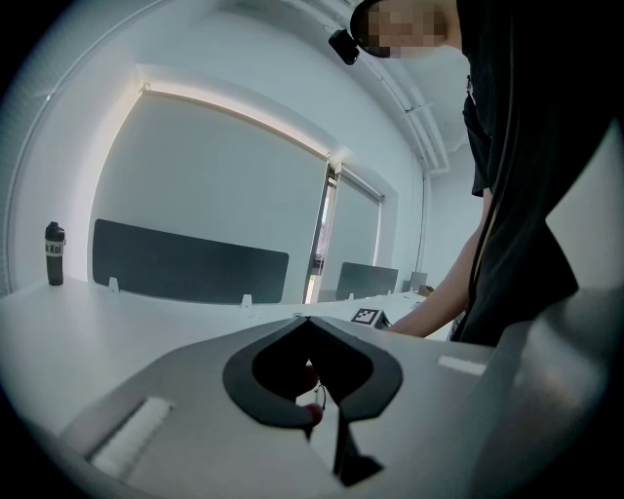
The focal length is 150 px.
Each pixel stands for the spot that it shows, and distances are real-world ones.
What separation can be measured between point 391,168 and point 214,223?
1.588 metres

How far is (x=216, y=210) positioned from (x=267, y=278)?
16.40 inches

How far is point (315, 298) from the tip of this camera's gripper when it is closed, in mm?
1049

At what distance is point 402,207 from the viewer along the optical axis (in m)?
1.447

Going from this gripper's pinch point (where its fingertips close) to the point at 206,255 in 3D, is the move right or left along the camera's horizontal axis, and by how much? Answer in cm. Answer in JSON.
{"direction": "left", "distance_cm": 38.3}

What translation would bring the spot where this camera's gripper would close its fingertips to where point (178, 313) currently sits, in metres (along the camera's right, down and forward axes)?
(-0.438, 0.164, 0.254)

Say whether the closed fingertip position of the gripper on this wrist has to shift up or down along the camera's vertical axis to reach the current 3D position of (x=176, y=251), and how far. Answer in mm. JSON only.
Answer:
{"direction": "up", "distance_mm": 37}

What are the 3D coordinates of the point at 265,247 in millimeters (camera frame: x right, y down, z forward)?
(-244, -1, 796)

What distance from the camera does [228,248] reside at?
0.510 m

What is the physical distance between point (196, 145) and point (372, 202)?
4.885 ft

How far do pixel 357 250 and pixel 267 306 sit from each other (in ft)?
3.162

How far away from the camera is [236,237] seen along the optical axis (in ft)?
2.311

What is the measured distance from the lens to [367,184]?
1287 millimetres

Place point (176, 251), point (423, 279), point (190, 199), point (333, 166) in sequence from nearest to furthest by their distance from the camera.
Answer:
point (176, 251) < point (190, 199) < point (333, 166) < point (423, 279)

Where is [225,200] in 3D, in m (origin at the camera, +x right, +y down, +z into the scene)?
(-0.417, -0.234, 0.655)

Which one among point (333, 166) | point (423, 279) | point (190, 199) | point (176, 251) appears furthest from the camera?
point (423, 279)

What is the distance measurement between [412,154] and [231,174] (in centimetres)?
237.9

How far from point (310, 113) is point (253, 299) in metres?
1.056

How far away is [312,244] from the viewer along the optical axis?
973 mm

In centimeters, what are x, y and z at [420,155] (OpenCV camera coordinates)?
(175.5, -145.7, 177.6)

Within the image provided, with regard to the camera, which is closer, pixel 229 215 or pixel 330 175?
pixel 229 215

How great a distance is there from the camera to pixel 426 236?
1.932 metres

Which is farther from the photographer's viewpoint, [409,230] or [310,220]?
[409,230]

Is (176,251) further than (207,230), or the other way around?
(207,230)

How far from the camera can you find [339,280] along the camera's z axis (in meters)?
0.855

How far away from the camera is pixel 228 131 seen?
60.6 cm

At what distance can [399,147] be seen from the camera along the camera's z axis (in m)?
1.394
